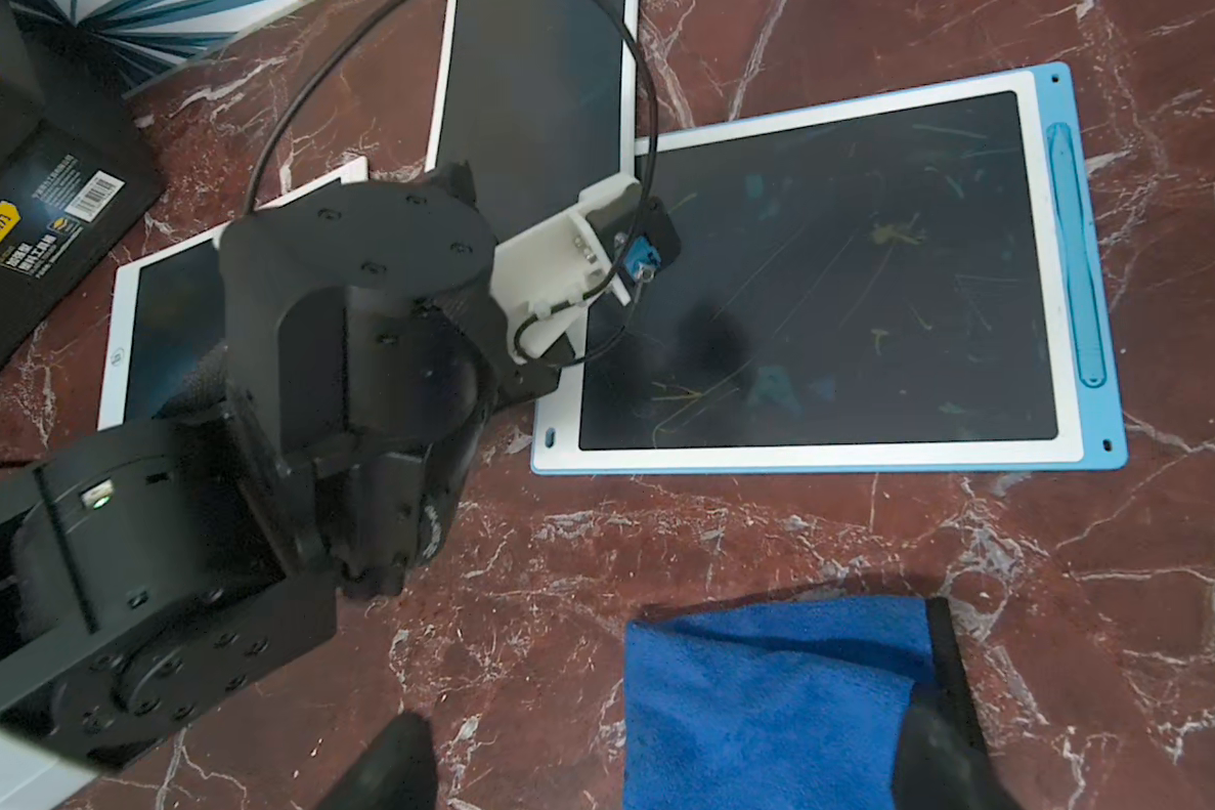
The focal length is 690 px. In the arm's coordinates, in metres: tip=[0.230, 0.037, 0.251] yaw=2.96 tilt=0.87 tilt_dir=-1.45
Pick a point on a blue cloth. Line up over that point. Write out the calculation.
Blue cloth: pixel (768, 692)
Where the gripper would land: (836, 672)
Error right in the picture ≈ -0.030 m
Error up in the picture ≈ -0.009 m
Picture right, in the arm's axes = (cos(yaw), sin(yaw)) = (cos(2.96), sin(2.96)) = (-0.984, 0.181)
Picture up, in the arm's axes = (-sin(yaw), cos(yaw)) = (-0.181, -0.984)
Move = error right * picture right + error up * picture up = -0.030 * (-0.984, 0.181) + (-0.009) * (-0.181, -0.984) = (0.031, 0.003) m
Goal = tip + move = (0.230, 0.037) + (0.031, 0.003) = (0.261, 0.040) m
Distance to move = sqrt(0.031^2 + 0.003^2) = 0.031 m
Already lined up (within 0.02 m)? 0.031 >= 0.02, so no
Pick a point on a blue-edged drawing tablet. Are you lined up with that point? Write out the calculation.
Blue-edged drawing tablet: pixel (870, 322)
Where the gripper would land: (836, 672)
Error right in the picture ≈ 0.026 m
Error up in the picture ≈ 0.149 m
Picture right, in the arm's axes = (cos(yaw), sin(yaw)) = (cos(2.96), sin(2.96)) = (-0.984, 0.181)
Picture up, in the arm's axes = (-sin(yaw), cos(yaw)) = (-0.181, -0.984)
Move = error right * picture right + error up * picture up = 0.026 * (-0.984, 0.181) + 0.149 * (-0.181, -0.984) = (-0.053, -0.142) m
Goal = tip + move = (0.230, 0.037) + (-0.053, -0.142) = (0.177, -0.105) m
Distance to move = sqrt((-0.053)^2 + (-0.142)^2) = 0.152 m
Lined up (within 0.02 m)? 0.152 >= 0.02, so no
